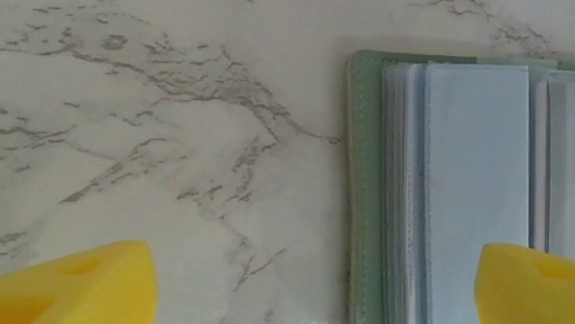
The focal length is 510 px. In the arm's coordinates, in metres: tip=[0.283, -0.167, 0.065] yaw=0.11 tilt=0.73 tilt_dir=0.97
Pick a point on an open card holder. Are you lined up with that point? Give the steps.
Open card holder: at (489, 204)
Going straight down, the gripper lands at: (218, 218)
Error right in the picture ≈ 0.089 m
Error up in the picture ≈ -0.001 m
Picture right, in the arm's axes = (cos(yaw), sin(yaw)) = (cos(0.11), sin(0.11)) = (0.994, 0.110)
Picture up, in the arm's axes = (-sin(yaw), cos(yaw)) = (-0.110, 0.994)
Move = error right · picture right + error up · picture up = 0.089 · (0.994, 0.110) + (-0.001) · (-0.110, 0.994) = (0.089, 0.009) m
Target = tip + move = (0.283, -0.167) + (0.089, 0.009) = (0.372, -0.158) m
Distance to move = √(0.089² + 0.009²) = 0.089 m
Lined up (within 0.02 m)? 0.089 ≥ 0.02, so no
